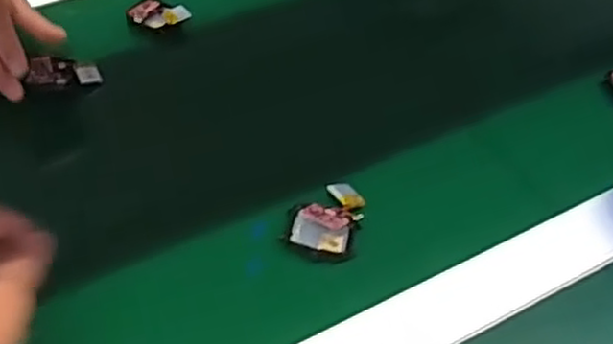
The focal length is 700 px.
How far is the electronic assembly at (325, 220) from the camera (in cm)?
46.4
